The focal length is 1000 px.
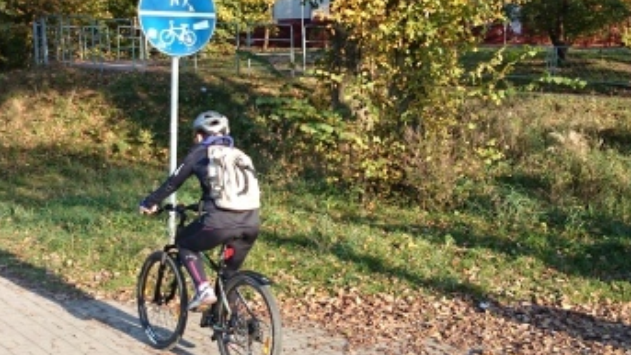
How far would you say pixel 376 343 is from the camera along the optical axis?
7455mm

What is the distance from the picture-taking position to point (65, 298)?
886 centimetres

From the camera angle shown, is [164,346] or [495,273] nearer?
[164,346]

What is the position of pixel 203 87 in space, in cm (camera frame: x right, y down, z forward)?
(-259, -208, 2290)

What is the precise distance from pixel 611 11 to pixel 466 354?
20.2m

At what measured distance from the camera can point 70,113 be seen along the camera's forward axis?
73.0ft

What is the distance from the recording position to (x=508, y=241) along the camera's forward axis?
10.4 meters

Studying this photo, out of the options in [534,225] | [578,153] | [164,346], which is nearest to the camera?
[164,346]

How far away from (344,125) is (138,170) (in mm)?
6752

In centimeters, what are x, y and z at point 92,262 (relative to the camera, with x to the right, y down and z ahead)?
(-228, 86, 1021)

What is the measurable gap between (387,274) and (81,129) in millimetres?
13523

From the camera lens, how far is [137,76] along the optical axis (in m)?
23.9

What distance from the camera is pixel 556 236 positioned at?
1053cm

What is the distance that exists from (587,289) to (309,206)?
185 inches

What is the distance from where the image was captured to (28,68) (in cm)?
2663

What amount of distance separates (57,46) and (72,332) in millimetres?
21332

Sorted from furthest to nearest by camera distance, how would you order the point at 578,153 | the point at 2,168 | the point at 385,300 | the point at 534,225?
the point at 2,168 > the point at 578,153 > the point at 534,225 > the point at 385,300

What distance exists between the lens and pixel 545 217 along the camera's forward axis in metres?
11.3

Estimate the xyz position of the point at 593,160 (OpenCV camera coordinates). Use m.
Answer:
(3.50, -0.21, 12.61)

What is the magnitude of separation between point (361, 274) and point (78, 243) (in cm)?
351

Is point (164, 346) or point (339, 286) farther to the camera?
point (339, 286)

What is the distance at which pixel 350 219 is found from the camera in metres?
11.9

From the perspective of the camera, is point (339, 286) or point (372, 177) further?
point (372, 177)
